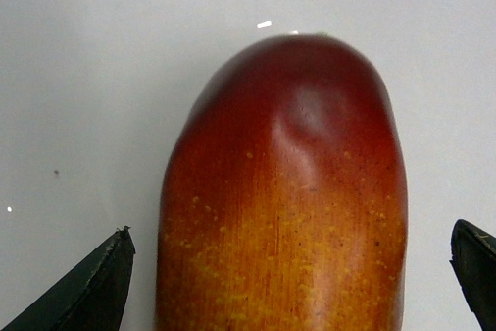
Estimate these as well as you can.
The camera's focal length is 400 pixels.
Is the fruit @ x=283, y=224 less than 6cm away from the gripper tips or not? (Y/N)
Y.
